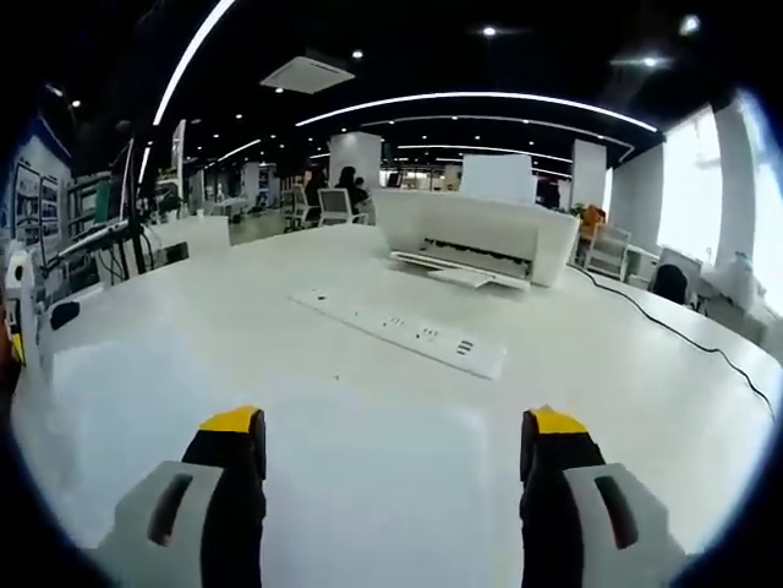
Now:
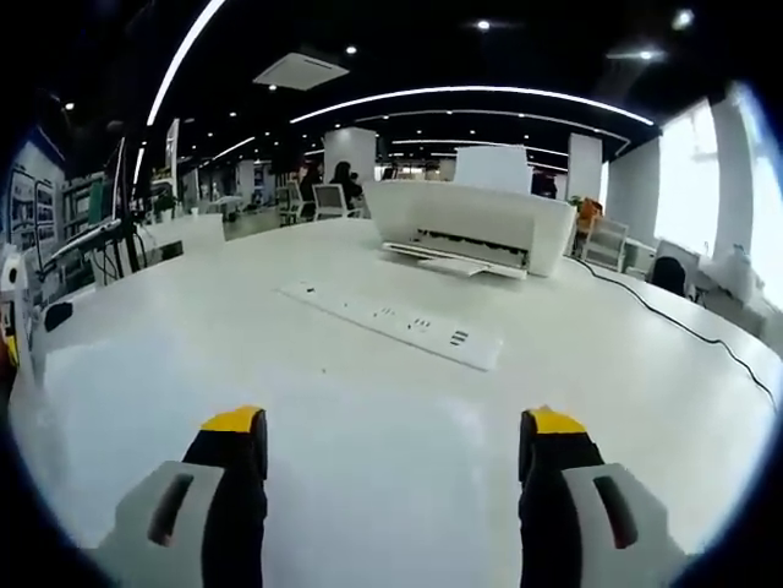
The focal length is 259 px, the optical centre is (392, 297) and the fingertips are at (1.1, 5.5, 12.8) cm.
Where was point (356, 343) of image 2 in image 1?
[367, 351]
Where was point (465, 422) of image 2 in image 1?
[469, 427]
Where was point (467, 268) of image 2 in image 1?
[474, 280]
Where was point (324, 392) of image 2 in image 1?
[331, 398]
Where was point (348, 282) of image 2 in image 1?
[357, 291]
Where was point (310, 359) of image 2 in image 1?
[317, 366]
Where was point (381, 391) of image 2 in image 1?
[391, 397]
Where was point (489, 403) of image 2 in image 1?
[493, 409]
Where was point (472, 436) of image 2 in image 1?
[476, 441]
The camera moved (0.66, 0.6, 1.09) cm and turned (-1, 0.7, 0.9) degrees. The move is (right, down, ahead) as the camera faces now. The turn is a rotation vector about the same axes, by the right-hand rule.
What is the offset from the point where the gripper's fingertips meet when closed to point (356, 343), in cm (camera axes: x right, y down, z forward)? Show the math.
In image 1: (367, 351)
Lens distortion: small
With the camera's turn undone = (367, 351) rotated by (1, -0.7, -0.9) degrees = (365, 347)
Disparity in x = 365 - 356 = 9 px, too small to triangulate
Depth by eye ≈ 23.1 cm
Right of the camera = (x - centre x) × depth / focal length = (356 - 392) × 23.1 / 259 = -3.2 cm
Down from the camera = (y - centre y) × depth / focal length = (343 - 297) × 23.1 / 259 = 4.1 cm
From the fingertips = (right, down, depth) - fingertips = (-3.2, 4.1, 23.1) - (1.1, 5.5, 12.8) = (-4.3, -1.4, 10.3) cm
If I closed now, would that point be between the fingertips? no
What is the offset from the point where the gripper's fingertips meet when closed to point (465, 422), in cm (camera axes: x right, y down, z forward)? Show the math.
In image 1: (469, 427)
Lens distortion: too large to triangulate
Depth by eye ≈ 15.1 cm
Right of the camera ≈ 4.8 cm
Down from the camera ≈ 8.2 cm
From the fingertips = (right, down, depth) - fingertips = (4.8, 8.2, 15.1) - (1.1, 5.5, 12.8) = (3.7, 2.7, 2.3) cm
If I closed now, would that point be between the fingertips? no
